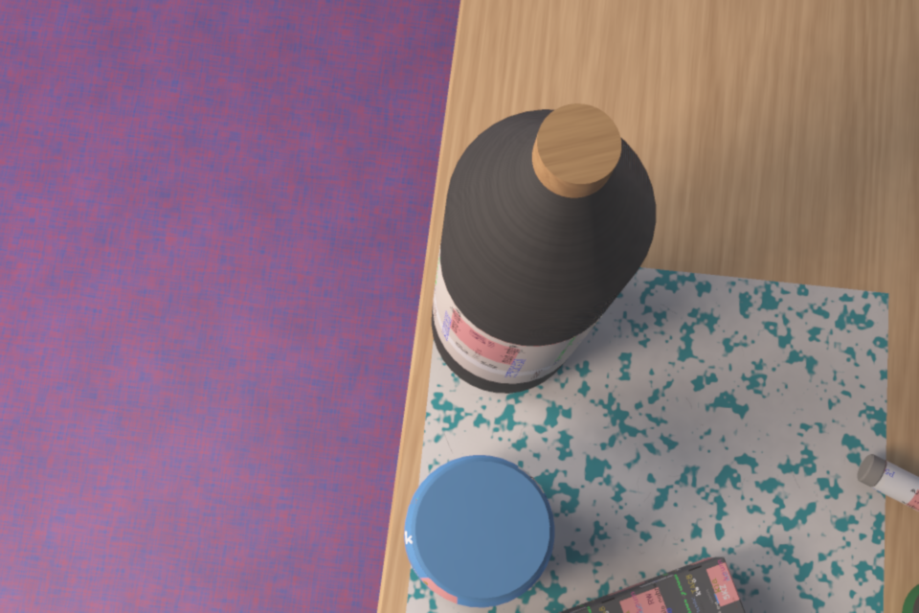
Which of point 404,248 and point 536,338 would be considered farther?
point 404,248

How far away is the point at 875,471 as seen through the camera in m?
0.701

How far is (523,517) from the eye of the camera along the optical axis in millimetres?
601

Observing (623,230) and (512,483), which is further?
(512,483)

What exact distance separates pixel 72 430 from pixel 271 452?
0.714 feet

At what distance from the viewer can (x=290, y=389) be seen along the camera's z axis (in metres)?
1.334

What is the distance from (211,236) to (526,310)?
928 millimetres

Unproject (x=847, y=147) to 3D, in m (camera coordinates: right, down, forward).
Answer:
(0.246, -0.100, 0.763)

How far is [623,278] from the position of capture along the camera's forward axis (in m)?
0.492

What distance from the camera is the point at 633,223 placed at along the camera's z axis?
18.83 inches

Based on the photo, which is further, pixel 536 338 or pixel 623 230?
pixel 536 338

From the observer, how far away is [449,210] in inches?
19.54

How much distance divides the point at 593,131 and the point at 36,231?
3.511 feet

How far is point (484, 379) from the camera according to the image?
0.682 m

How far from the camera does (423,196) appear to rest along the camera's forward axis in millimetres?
1389

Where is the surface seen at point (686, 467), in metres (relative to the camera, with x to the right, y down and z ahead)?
(0.135, 0.096, 0.714)

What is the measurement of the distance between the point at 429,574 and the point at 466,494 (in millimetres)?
43
